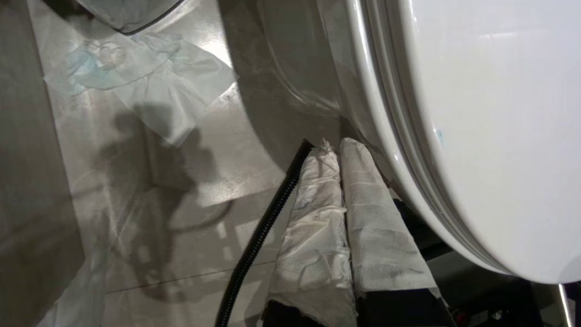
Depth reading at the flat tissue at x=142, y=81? around 583 mm
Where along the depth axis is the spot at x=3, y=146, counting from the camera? around 418 mm
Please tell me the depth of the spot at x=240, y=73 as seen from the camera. around 627 mm
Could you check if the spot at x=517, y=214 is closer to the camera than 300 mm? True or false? true
